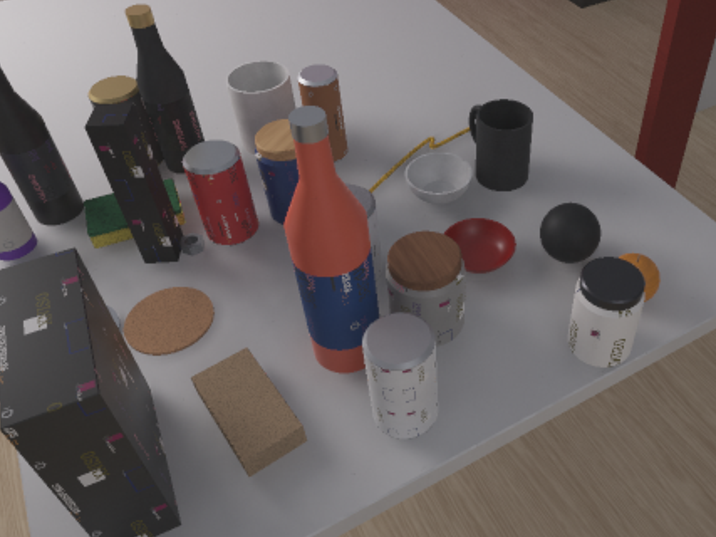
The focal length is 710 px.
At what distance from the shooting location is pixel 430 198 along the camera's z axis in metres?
0.92

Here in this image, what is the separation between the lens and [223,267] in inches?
35.62

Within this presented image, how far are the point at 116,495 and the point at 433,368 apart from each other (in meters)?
0.28

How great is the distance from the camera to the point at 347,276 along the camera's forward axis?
669mm

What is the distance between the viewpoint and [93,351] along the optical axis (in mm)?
558

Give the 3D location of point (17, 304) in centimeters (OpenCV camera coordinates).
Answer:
(-26.0, 2.7, 59.9)

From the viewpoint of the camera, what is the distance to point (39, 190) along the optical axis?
951 mm

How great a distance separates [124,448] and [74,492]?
2.12 inches

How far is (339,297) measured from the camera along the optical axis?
0.69m

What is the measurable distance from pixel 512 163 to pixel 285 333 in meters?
0.37

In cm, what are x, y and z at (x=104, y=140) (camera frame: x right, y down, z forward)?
(-26.1, -13.7, 79.0)

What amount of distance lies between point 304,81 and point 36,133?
0.32m

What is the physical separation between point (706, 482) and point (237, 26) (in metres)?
1.38

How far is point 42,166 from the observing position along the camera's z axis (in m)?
0.93

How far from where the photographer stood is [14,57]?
4.348ft

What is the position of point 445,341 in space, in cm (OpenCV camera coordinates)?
(9.8, 8.0, 77.2)

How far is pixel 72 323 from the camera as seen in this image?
1.899ft
